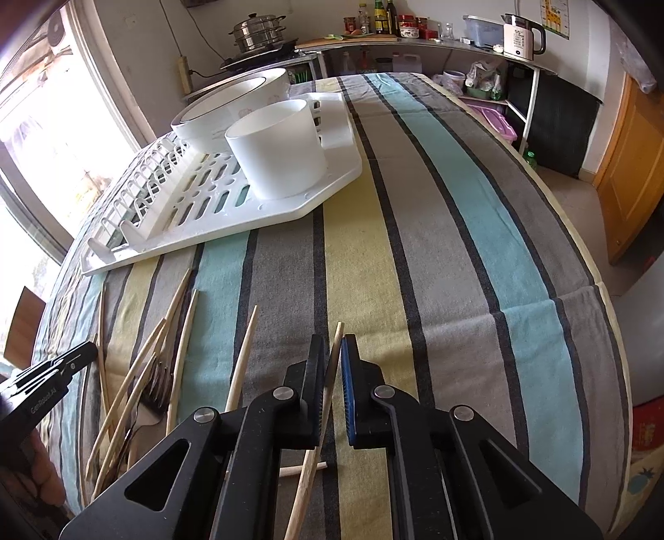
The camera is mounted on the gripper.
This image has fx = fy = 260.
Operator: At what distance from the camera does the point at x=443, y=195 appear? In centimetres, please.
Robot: Close to 18.2 centimetres.
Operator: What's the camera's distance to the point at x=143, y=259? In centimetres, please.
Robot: 19.9 centimetres from the camera.
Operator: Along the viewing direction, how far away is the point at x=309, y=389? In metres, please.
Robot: It's roughly 0.083 metres from the lens.
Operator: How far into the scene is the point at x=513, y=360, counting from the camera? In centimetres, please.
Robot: It's roughly 11.0 centimetres from the lens.
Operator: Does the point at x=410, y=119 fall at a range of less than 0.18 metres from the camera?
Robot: nope
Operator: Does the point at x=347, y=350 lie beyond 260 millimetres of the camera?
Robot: nope
